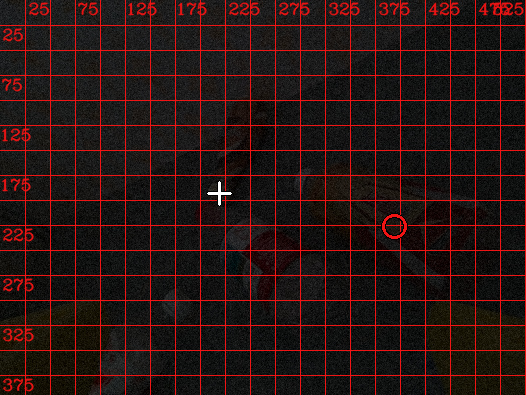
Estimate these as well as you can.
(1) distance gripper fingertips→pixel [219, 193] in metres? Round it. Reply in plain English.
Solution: Around 0.36 m to pixel [219, 193].
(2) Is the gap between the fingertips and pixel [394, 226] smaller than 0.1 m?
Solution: no
